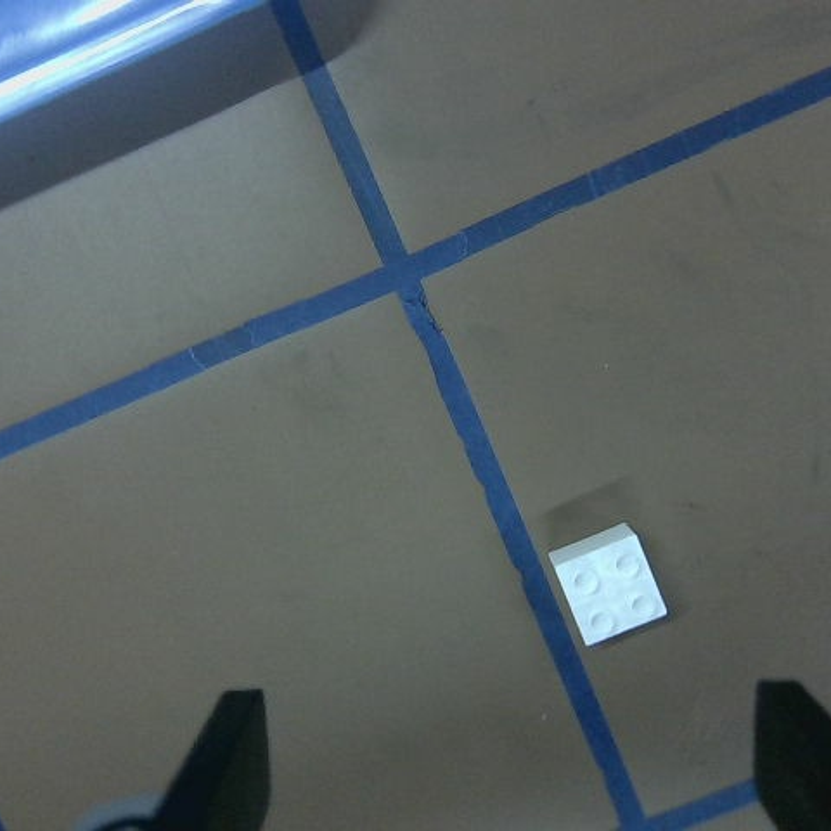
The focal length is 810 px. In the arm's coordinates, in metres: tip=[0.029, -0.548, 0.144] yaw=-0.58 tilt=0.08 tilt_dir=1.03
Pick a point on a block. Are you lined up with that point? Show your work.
Block: pixel (603, 570)
Going straight down, the gripper lands at: (480, 552)
Offset right in the picture ≈ 0.044 m
Offset up in the picture ≈ -0.003 m
Picture right, in the arm's axes = (cos(yaw), sin(yaw)) = (cos(-0.58), sin(-0.58)) = (0.836, -0.548)
Picture up, in the arm's axes = (-sin(yaw), cos(yaw)) = (0.548, 0.836)
Move = offset right × picture right + offset up × picture up = 0.044 × (0.836, -0.548) + (-0.003) × (0.548, 0.836) = (0.035, -0.027) m
Goal = tip + move = (0.029, -0.548) + (0.035, -0.027) = (0.064, -0.575) m
Length of the move = √(0.035² + (-0.027)²) = 0.044 m
Lined up (within 0.02 m)? 0.044 ≥ 0.02, so no
